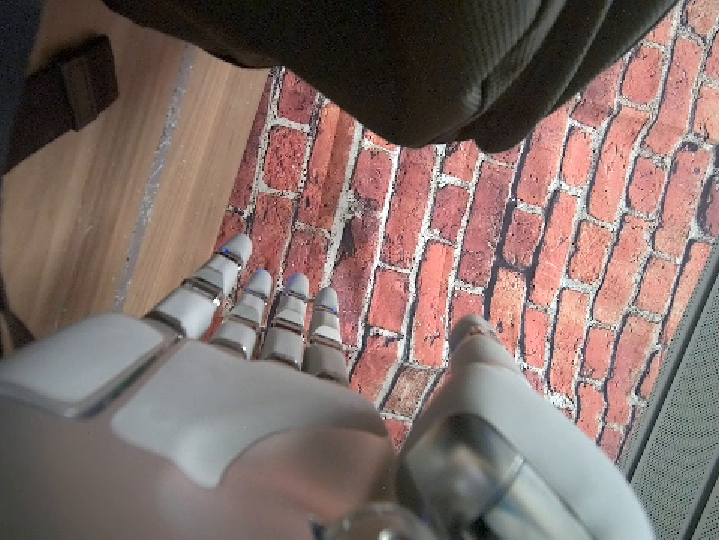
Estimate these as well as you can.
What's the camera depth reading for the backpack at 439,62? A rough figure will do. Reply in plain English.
In camera coordinates, the backpack at 439,62 has a depth of 84mm.
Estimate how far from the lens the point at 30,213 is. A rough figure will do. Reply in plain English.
From the lens, the point at 30,213 is about 130mm away.
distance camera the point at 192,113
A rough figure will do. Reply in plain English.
In camera coordinates, the point at 192,113 has a depth of 264mm.
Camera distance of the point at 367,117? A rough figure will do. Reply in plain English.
From the viewpoint of this photo, the point at 367,117 is 114mm away.
